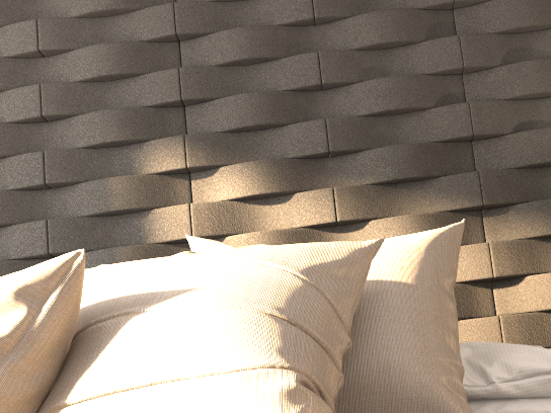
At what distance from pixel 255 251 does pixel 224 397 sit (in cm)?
34

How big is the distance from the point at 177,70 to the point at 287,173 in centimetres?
44

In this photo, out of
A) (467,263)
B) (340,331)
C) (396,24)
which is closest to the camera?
(340,331)

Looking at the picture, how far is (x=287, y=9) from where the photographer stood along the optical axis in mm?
2586

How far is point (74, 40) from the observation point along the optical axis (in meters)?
2.63

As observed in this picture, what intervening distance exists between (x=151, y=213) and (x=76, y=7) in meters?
0.66

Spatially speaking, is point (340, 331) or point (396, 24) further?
point (396, 24)

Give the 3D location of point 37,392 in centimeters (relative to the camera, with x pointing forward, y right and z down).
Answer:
(140, -37, 29)

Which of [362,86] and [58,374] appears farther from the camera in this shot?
[362,86]

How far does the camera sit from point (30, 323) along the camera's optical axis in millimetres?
1387

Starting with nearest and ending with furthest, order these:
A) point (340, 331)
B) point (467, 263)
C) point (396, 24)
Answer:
1. point (340, 331)
2. point (467, 263)
3. point (396, 24)

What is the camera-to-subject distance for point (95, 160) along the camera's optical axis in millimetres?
2558

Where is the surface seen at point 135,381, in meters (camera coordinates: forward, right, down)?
(1.34, -0.21, 0.26)

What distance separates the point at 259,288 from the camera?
1463 mm

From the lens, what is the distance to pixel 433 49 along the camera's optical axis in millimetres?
2520

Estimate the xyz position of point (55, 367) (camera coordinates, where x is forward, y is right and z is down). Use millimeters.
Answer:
(1430, -351, 258)

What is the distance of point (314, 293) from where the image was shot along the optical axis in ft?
4.92

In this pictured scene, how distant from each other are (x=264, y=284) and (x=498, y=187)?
1141 millimetres

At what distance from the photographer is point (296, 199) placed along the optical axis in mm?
2472

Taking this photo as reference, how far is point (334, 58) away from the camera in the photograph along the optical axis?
253 cm

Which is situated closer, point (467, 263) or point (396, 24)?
point (467, 263)

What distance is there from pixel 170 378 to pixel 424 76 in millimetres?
1454

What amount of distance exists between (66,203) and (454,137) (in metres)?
1.10
